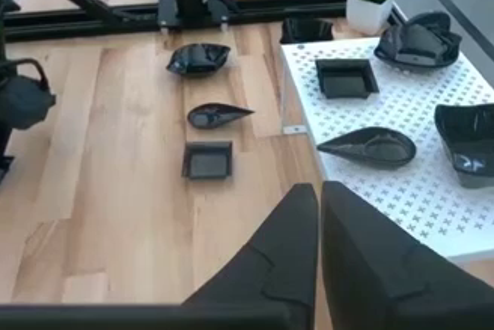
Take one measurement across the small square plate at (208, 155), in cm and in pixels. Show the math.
Physical size ≈ 6.0 cm
Opposite edges: (184, 160), (231, 160)
Size in pixels = 231 - 184 = 47 px
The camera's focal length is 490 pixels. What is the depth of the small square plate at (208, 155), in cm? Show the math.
Distance from the camera = focal length * physical size / size in pixels = 490 * 6.0 / 47 = 62.6 cm
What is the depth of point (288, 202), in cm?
9.2
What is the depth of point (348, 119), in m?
0.498
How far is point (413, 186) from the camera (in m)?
0.433
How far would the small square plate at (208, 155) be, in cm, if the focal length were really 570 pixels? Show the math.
Distance from the camera = focal length * physical size / size in pixels = 570 * 6.0 / 47 = 72.8 cm
